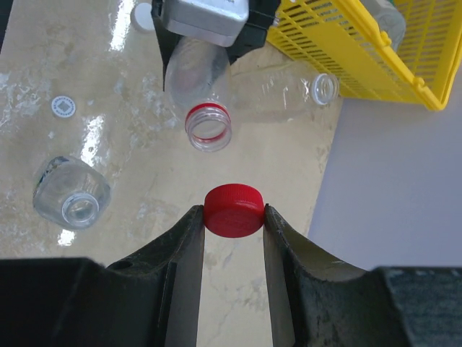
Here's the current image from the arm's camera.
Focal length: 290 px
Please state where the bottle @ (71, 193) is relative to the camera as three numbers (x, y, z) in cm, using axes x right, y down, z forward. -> (-15.6, 1.5, 26.5)
